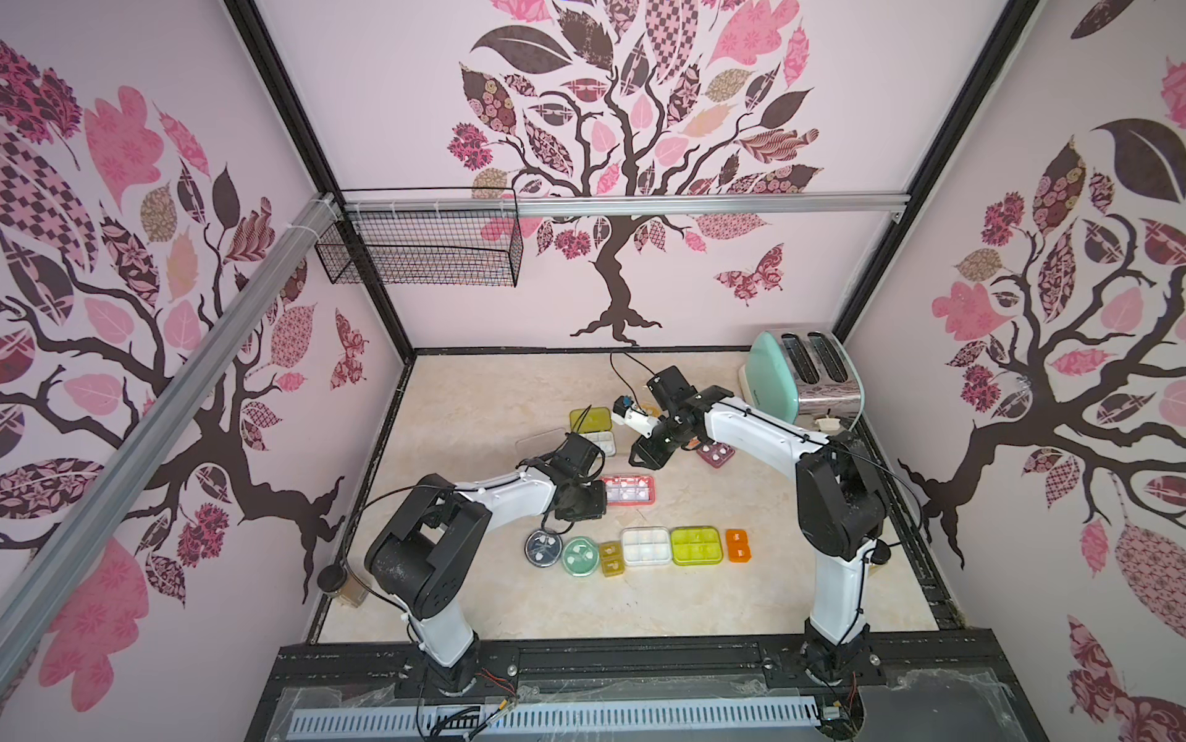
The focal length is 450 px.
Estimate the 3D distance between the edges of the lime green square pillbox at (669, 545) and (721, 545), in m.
0.102
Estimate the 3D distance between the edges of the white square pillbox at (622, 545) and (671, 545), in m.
0.096
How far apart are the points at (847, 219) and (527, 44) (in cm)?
75.7
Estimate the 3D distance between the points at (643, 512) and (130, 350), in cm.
81.9
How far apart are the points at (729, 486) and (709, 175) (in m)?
0.659
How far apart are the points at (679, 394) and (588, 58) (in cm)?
59.2
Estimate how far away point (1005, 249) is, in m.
0.754
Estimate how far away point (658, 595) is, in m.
0.833
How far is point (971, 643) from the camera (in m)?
0.790
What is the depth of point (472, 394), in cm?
114.3
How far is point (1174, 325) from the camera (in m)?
0.531
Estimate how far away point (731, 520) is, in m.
0.924
